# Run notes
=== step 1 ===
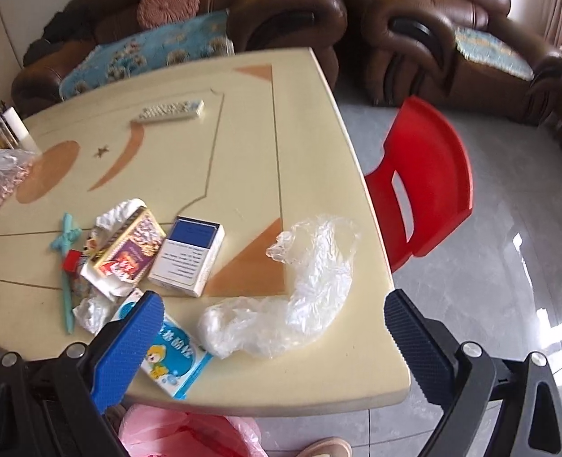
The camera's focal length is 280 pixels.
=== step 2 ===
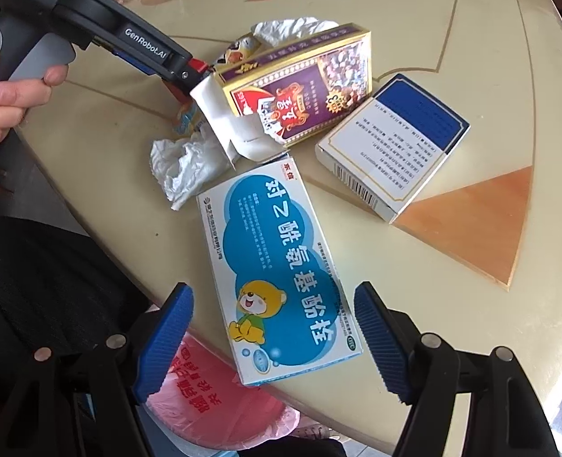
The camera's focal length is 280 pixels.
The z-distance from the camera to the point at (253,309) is thirteen centimetres.
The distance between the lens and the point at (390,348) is eight centimetres.
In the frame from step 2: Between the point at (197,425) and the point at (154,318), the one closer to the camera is the point at (154,318).
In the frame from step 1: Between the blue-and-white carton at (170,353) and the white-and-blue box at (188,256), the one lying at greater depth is the white-and-blue box.
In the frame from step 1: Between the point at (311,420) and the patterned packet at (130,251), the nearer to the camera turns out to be the patterned packet at (130,251).
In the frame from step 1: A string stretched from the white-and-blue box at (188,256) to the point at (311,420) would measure fifty-five centimetres.
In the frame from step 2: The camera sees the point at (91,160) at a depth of twenty-two centimetres.
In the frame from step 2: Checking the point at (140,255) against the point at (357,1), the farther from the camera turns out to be the point at (357,1).
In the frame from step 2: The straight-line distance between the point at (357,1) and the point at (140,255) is thirty-two centimetres.
